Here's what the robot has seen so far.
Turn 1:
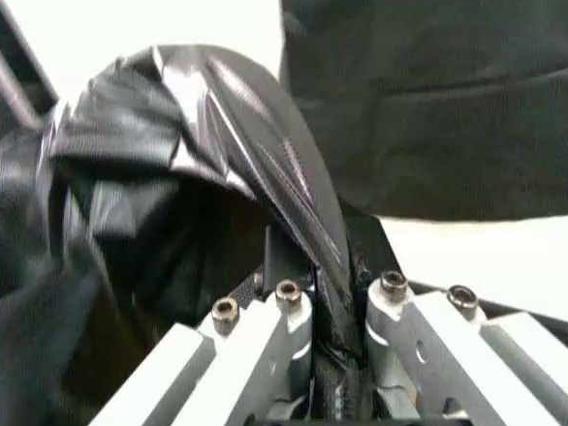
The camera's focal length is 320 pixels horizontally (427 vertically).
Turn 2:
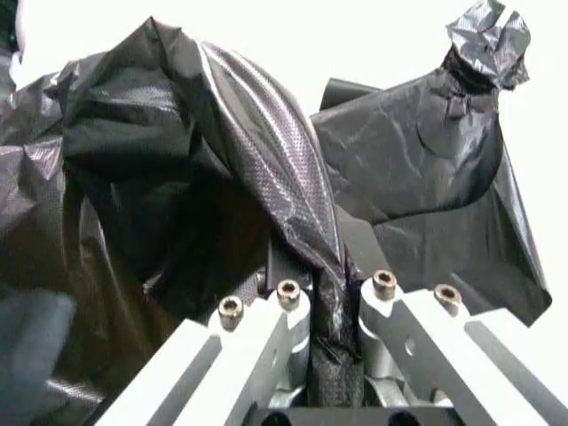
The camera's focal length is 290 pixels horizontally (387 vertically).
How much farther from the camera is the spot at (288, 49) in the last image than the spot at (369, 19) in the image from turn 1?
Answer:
10.1 cm
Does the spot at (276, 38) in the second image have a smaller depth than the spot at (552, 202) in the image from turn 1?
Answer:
no
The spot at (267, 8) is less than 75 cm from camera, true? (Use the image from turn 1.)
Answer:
yes
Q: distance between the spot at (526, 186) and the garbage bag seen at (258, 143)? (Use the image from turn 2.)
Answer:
29.9 cm
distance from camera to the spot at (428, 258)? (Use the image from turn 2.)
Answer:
29.3 cm
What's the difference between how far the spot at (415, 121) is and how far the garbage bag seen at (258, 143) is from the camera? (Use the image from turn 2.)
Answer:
17.4 cm
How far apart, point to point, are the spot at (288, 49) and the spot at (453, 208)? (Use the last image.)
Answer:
23.8 cm
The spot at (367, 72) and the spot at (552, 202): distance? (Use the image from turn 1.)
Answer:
19.8 cm
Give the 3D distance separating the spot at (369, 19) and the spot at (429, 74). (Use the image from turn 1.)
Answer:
6.3 cm
